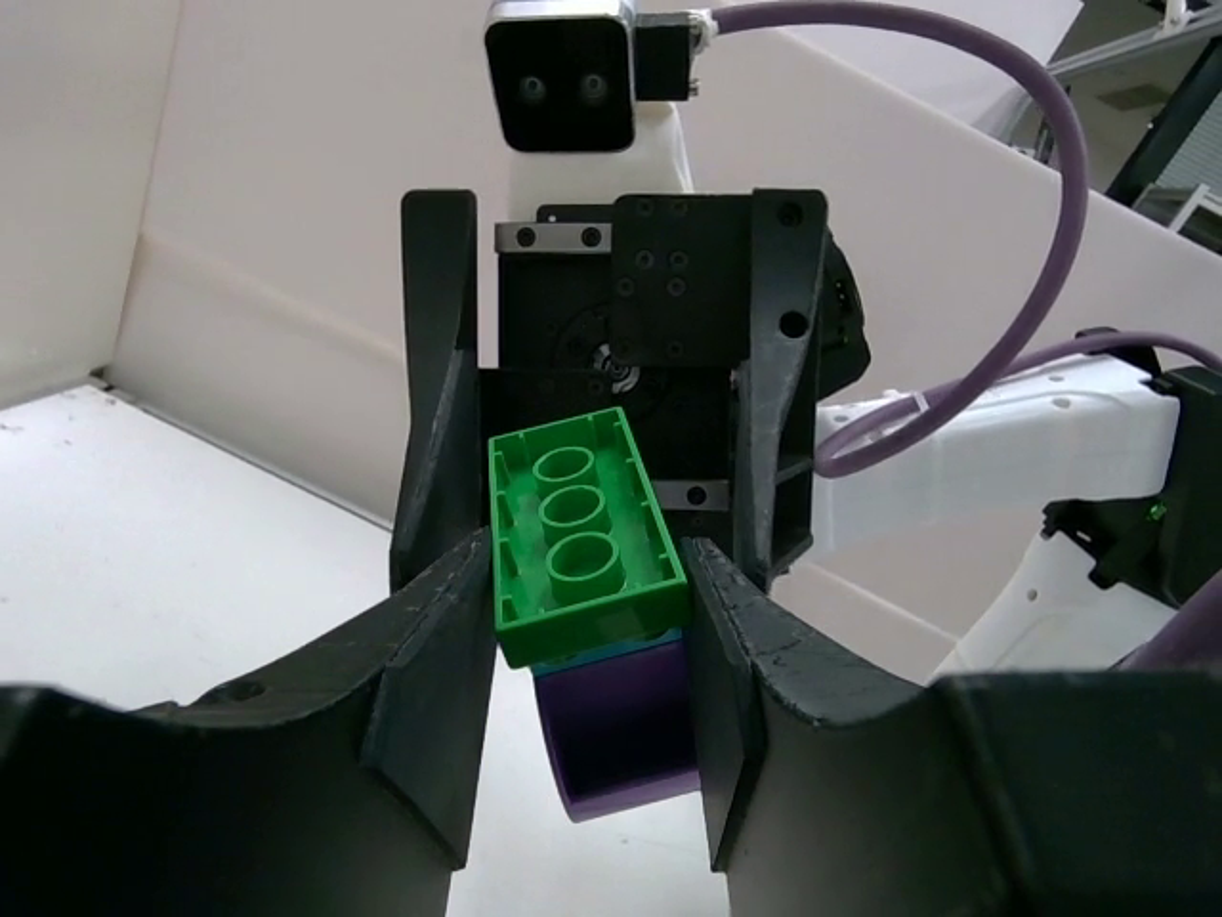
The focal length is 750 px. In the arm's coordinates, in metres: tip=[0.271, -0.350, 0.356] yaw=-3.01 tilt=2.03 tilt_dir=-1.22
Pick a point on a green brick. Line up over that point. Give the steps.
Green brick: at (587, 572)
Spot straight below the gripper: (587, 550)
Error right in the image ≈ -0.002 m
Error up in the image ≈ -0.019 m
Image right, in the arm's axes = (cos(yaw), sin(yaw)) = (cos(-3.01), sin(-3.01)) = (-0.991, -0.131)
Image up, in the arm's axes = (-sin(yaw), cos(yaw)) = (0.131, -0.991)
Move = error right × image right + error up × image up = -0.002 × (-0.991, -0.131) + (-0.019) × (0.131, -0.991) = (-0.001, 0.019) m
Goal = tip + move = (0.271, -0.350) + (-0.001, 0.019) = (0.270, -0.331) m
Distance to move = √((-0.001)² + 0.019²) = 0.019 m
Lined up before the move (within 0.02 m)? 0.019 < 0.02, so yes
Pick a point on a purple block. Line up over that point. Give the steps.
Purple block: at (617, 715)
Spot straight below the gripper: (587, 550)
Error right in the image ≈ 0.014 m
Error up in the image ≈ -0.024 m
Image right, in the arm's axes = (cos(yaw), sin(yaw)) = (cos(-3.01), sin(-3.01)) = (-0.991, -0.131)
Image up, in the arm's axes = (-sin(yaw), cos(yaw)) = (0.131, -0.991)
Move = error right × image right + error up × image up = 0.014 × (-0.991, -0.131) + (-0.024) × (0.131, -0.991) = (-0.017, 0.022) m
Goal = tip + move = (0.271, -0.350) + (-0.017, 0.022) = (0.254, -0.328) m
Distance to move = √((-0.017)² + 0.022²) = 0.028 m
Lined up before the move (within 0.02 m)? 0.028 ≥ 0.02, so no
